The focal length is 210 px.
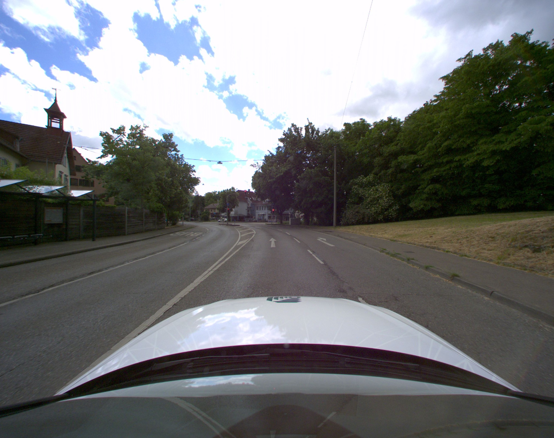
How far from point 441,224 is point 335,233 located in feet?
23.1

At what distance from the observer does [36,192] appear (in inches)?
335

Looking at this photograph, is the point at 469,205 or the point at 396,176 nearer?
the point at 469,205

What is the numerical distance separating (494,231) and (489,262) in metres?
2.33

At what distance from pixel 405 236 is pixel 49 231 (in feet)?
63.9

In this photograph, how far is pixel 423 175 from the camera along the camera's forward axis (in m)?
21.5

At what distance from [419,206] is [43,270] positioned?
27.2 meters

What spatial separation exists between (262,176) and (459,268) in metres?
29.8

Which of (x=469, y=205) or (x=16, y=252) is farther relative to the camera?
(x=469, y=205)

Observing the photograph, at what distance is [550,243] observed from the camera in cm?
559

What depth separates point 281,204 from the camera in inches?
1640

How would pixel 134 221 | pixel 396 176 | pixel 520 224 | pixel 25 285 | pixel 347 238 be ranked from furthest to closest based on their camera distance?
1. pixel 396 176
2. pixel 134 221
3. pixel 347 238
4. pixel 520 224
5. pixel 25 285

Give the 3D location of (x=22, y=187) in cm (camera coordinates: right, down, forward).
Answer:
(-1010, -116, 809)

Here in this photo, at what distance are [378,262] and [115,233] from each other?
54.2 feet

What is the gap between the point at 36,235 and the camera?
973 centimetres

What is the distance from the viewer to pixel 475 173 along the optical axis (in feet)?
60.8

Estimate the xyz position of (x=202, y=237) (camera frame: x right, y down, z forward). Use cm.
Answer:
(-636, 158, 1691)

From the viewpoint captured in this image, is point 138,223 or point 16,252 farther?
point 138,223

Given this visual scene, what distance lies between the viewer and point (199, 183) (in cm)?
5721

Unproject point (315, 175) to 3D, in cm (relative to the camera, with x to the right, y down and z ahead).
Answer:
(453, -546, 2731)

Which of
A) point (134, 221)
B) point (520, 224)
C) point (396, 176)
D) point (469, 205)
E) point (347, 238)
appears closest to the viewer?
point (520, 224)

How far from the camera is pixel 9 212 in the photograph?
9.08 meters

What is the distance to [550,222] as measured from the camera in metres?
6.38
